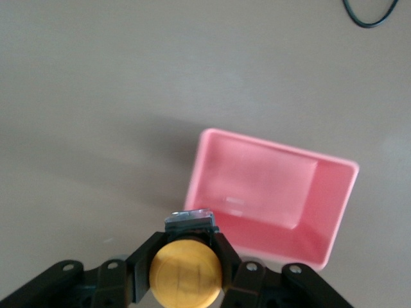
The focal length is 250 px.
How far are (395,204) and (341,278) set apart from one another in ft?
0.37

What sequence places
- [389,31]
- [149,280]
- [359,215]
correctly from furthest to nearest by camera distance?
[359,215] → [389,31] → [149,280]

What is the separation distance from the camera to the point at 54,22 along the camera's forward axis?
0.28 m

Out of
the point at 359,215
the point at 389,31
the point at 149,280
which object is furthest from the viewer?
the point at 359,215

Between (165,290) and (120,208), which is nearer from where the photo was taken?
(165,290)

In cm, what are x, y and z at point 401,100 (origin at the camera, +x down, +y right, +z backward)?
(-6.2, 21.7, -27.6)

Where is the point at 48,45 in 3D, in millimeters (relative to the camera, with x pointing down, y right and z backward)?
(-127, -183, -284)

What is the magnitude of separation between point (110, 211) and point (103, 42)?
7.92 inches

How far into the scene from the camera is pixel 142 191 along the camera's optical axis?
30.6 cm

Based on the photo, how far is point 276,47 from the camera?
273 mm

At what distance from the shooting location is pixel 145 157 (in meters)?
0.30

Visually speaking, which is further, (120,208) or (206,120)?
(120,208)

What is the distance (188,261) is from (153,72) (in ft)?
0.73

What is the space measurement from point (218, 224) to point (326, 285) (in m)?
0.18

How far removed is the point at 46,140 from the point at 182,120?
0.17 metres

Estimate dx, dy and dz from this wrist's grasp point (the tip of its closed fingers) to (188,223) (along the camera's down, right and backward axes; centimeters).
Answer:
(-1.2, -0.2, -0.9)

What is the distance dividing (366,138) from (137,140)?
0.27 meters

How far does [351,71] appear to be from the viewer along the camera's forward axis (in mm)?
273

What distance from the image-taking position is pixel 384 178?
0.29 meters

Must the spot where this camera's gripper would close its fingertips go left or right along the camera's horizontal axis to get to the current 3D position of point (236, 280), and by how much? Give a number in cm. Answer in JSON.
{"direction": "right", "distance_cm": 2.2}

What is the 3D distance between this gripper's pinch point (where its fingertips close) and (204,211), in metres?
0.04

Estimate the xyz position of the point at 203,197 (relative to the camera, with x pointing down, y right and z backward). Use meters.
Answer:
(0.051, -0.004, -0.302)

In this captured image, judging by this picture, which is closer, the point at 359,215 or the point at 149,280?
the point at 149,280

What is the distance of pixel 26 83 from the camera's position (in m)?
0.29

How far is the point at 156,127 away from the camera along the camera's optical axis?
293mm

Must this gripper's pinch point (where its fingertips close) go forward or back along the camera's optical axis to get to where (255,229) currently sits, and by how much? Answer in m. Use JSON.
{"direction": "forward", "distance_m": 0.120}

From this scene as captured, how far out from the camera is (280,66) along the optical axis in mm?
276
